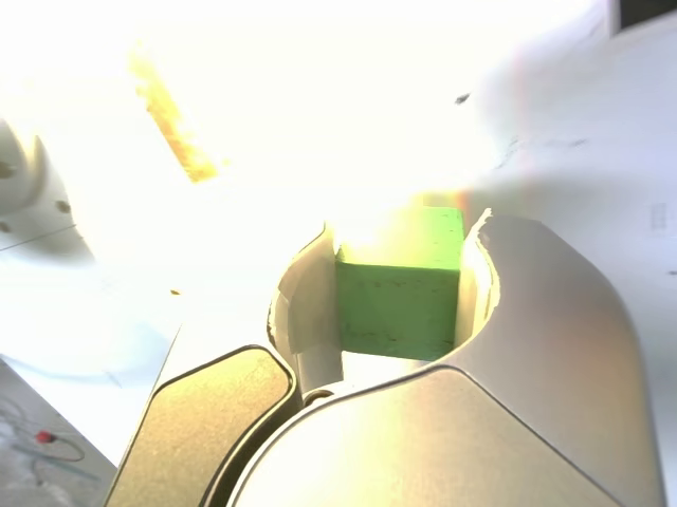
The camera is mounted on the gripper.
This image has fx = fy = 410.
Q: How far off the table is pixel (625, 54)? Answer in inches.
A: 0.0in
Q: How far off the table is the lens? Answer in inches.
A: 6.8in
